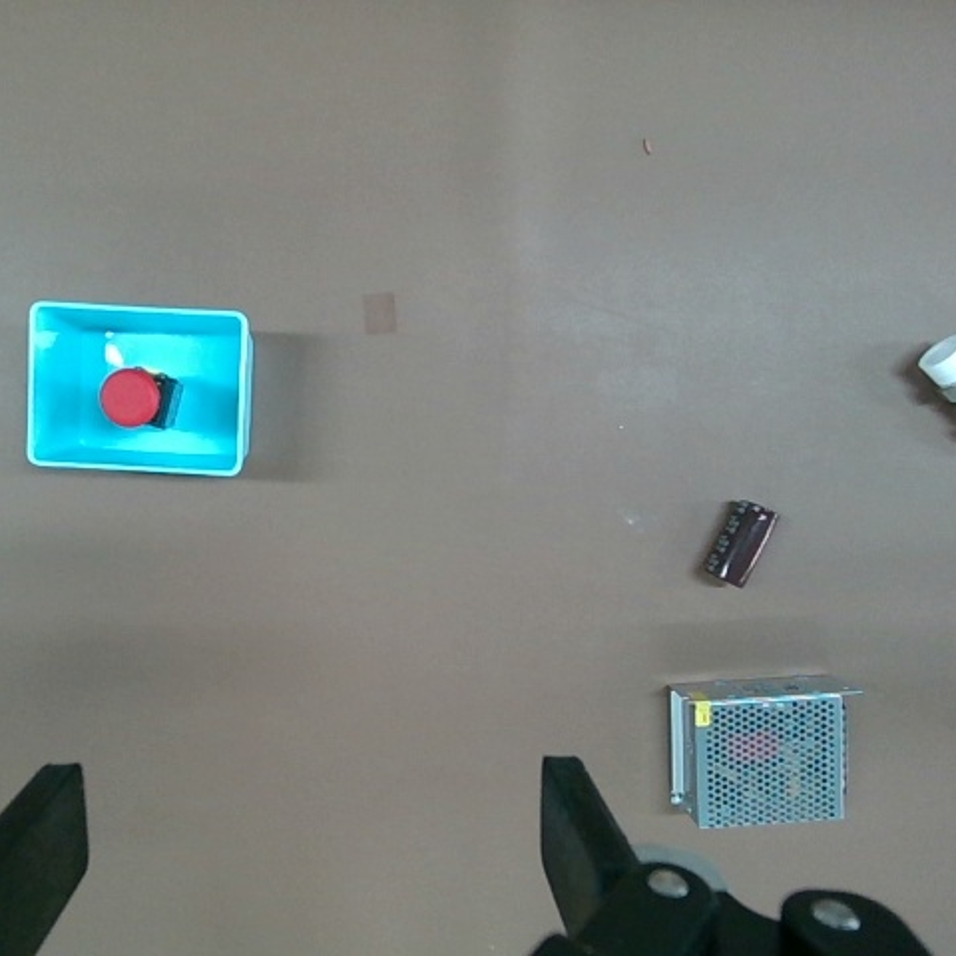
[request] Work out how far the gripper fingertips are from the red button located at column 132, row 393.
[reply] 0.384 m
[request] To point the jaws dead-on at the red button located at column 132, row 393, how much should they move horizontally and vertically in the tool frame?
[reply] 0.142 m to the left; 0.093 m up
